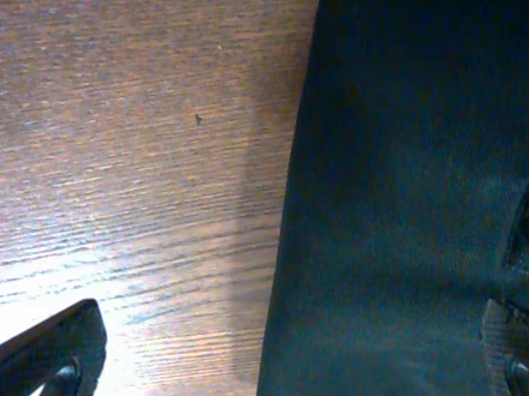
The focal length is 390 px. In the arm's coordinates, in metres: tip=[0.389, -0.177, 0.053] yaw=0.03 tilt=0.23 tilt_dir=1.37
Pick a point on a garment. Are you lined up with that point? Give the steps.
Garment: pixel (482, 178)
Where the gripper would land: (286, 239)
Error right in the image: about 0.070 m
Error up in the image: about 0.025 m
Image right, in the arm's axes = (cos(yaw), sin(yaw)) = (cos(0.03), sin(0.03)) = (1.000, 0.030)
Image up, in the arm's axes = (-sin(yaw), cos(yaw)) = (-0.030, 1.000)
Move = error right * image right + error up * image up = 0.070 * (1.000, 0.030) + 0.025 * (-0.030, 1.000) = (0.069, 0.027) m
Goal = tip + move = (0.389, -0.177) + (0.069, 0.027) = (0.458, -0.150) m
Length of the move = sqrt(0.069^2 + 0.027^2) = 0.074 m
Lined up (within 0.02 m)? 0.074 >= 0.02, so no
